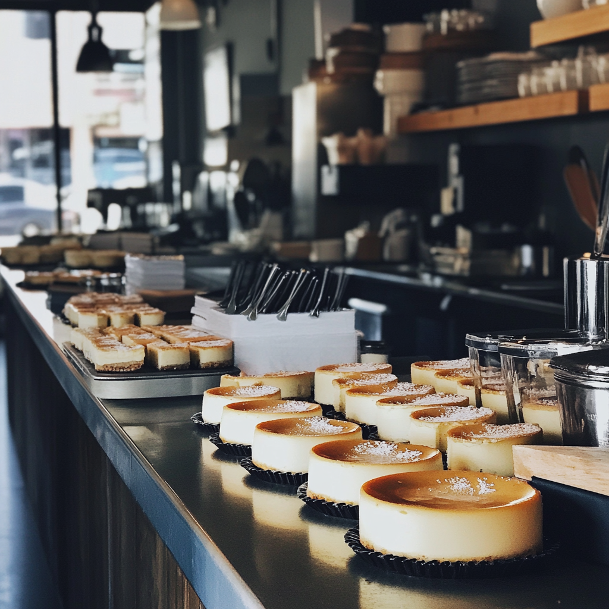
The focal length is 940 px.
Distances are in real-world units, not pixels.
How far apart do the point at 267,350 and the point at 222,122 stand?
7.44m

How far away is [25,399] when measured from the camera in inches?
174

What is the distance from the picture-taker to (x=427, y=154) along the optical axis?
6113 millimetres

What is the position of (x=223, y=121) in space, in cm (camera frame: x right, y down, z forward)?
(-78, -177, 907)

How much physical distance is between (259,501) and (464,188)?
4.09m

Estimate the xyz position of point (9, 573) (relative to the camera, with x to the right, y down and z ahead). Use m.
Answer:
(-1.01, 0.92, 3.20)

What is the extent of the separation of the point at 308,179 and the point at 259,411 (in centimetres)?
534

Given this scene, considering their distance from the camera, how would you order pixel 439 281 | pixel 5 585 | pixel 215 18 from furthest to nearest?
pixel 215 18 > pixel 439 281 > pixel 5 585

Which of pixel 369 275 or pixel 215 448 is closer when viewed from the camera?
pixel 215 448

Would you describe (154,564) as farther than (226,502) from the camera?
Yes

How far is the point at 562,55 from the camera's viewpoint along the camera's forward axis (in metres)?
4.79

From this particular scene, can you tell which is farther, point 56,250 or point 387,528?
point 56,250

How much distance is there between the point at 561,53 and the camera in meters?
4.80

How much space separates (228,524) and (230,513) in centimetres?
4

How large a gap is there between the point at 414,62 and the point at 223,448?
475 centimetres

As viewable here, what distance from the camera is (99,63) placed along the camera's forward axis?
7055 millimetres

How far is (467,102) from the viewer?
16.3 ft

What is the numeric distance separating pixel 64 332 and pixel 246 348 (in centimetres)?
83

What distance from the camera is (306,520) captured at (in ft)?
3.43

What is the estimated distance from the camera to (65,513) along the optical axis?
2891 millimetres

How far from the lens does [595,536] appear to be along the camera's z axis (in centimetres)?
91

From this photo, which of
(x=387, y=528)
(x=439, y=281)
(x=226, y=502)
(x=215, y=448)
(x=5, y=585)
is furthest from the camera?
(x=439, y=281)

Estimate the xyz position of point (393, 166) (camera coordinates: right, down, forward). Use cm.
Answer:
(57, -89, 601)
